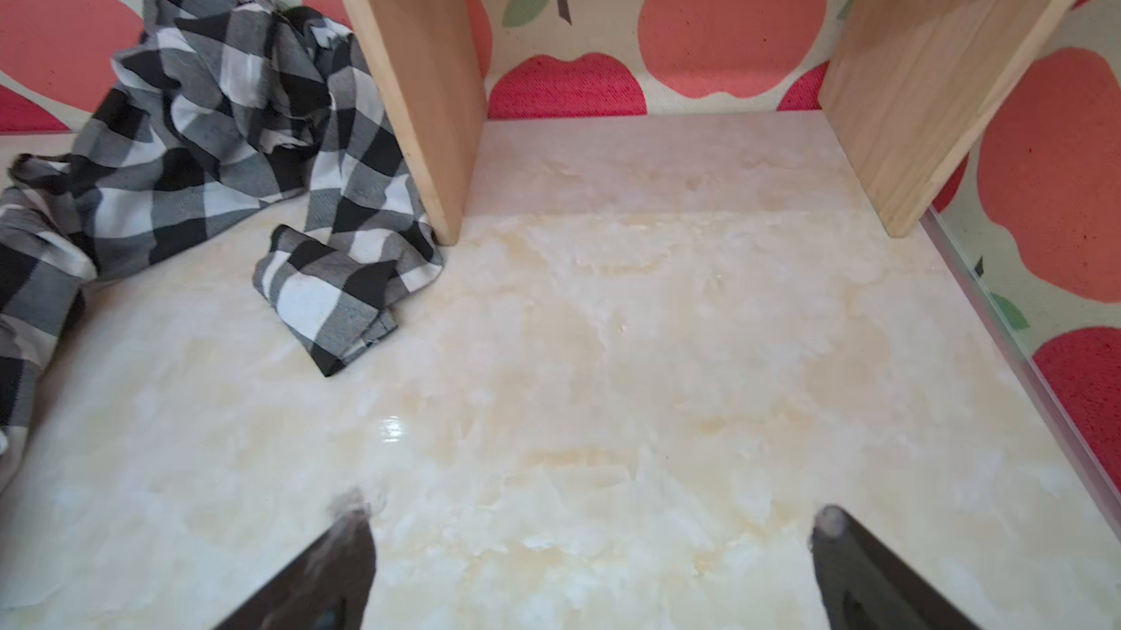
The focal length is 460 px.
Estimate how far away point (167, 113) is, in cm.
40.1
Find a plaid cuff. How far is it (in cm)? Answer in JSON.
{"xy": [321, 289], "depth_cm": 33.2}
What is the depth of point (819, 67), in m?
0.52
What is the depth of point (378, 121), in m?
0.43
